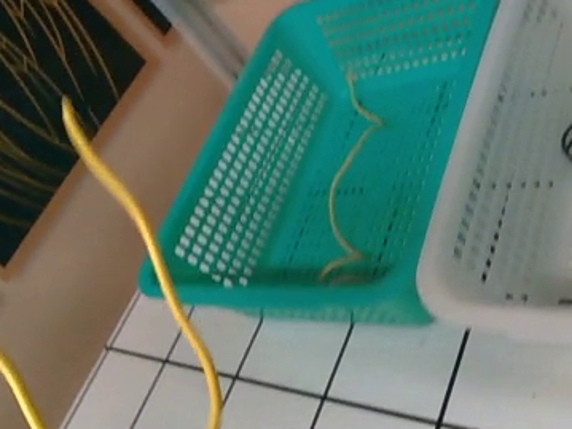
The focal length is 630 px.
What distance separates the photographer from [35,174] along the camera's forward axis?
71.1 cm

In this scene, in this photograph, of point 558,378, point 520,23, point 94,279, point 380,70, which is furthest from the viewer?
point 94,279

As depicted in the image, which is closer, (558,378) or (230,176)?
(558,378)

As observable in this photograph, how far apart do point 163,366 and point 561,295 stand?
14.84 inches

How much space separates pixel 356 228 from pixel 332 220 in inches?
0.88

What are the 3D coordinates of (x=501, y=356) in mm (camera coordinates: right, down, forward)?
(145, 95, 409)

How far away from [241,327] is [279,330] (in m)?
0.048

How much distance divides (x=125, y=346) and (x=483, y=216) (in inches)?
16.67

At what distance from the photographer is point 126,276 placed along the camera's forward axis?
2.562ft

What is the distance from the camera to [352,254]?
1.761 feet

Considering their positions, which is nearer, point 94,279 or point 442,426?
point 442,426

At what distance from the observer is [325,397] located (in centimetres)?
47.4

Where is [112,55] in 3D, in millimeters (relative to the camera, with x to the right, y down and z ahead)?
(-207, -190, 782)

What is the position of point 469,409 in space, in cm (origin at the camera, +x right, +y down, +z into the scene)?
(12.1, 12.8, 40.0)

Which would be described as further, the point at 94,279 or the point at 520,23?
the point at 94,279

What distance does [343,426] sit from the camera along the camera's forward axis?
1.473ft

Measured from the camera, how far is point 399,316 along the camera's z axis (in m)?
0.433

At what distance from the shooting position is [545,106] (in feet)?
1.517

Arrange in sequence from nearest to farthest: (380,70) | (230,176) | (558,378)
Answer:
(558,378) < (230,176) < (380,70)

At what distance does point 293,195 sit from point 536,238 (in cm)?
26.9

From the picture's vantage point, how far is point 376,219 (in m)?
0.552

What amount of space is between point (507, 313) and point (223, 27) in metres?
0.660

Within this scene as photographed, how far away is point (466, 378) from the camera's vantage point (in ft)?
1.360
